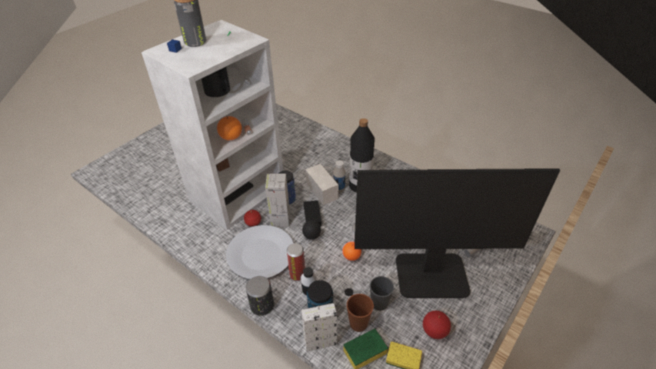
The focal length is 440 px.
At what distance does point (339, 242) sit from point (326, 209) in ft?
0.543

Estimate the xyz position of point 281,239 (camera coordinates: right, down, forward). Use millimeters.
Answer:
(-161, 192, 1545)

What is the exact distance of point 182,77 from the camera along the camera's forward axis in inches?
46.93

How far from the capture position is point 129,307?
2261 millimetres

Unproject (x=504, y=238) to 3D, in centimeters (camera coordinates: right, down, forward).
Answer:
(52.0, 16.0, 130.7)

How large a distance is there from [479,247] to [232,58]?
91.6 centimetres

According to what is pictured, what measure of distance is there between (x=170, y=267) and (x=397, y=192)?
169.9 cm

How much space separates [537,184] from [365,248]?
19.98 inches

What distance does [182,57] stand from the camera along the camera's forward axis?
49.54 inches

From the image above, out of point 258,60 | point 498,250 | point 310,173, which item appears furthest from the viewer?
point 310,173

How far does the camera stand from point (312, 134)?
200.6 centimetres

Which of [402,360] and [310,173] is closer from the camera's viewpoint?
[402,360]

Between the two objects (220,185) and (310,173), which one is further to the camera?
(310,173)

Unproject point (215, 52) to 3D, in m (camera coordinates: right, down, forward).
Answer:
(-0.324, -0.381, 1.276)

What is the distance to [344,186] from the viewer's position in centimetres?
172.7

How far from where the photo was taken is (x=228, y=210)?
64.67 inches

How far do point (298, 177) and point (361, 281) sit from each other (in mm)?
552

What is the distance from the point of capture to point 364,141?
1.561 meters

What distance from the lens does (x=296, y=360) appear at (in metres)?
2.048

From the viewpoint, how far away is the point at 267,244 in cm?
154.1

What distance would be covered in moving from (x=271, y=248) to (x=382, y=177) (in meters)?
0.563

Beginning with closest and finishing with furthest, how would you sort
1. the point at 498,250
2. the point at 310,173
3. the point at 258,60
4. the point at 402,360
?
the point at 402,360 → the point at 258,60 → the point at 498,250 → the point at 310,173
